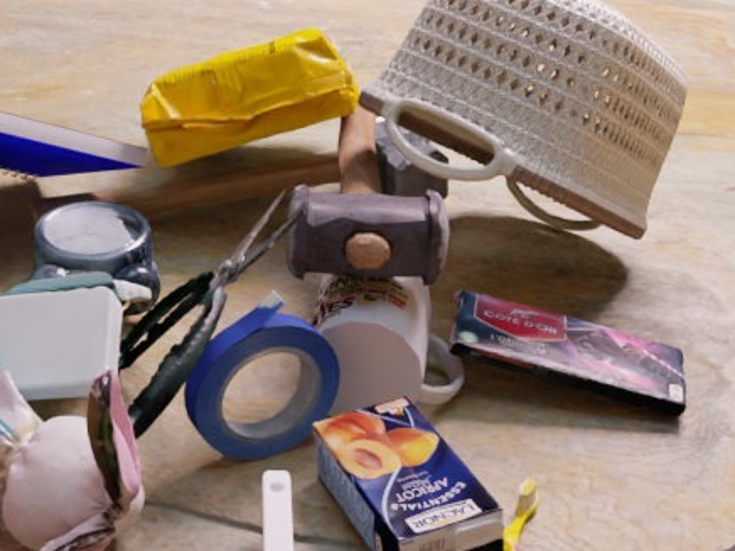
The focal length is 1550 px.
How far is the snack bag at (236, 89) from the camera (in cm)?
119.4
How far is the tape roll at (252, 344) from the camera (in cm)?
90.6
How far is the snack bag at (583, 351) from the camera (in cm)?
99.0
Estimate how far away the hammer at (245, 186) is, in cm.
119.3
